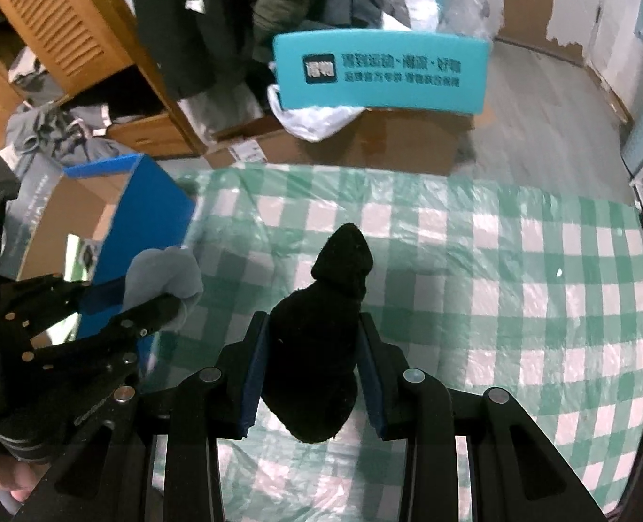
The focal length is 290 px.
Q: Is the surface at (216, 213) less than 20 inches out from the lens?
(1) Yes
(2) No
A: (1) Yes
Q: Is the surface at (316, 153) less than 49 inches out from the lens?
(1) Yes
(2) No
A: (1) Yes
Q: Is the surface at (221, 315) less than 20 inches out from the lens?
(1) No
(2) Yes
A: (2) Yes
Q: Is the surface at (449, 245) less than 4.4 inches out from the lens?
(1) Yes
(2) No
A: (2) No
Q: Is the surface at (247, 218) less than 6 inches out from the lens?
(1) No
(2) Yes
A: (1) No
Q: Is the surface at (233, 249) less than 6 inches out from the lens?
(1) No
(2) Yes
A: (1) No
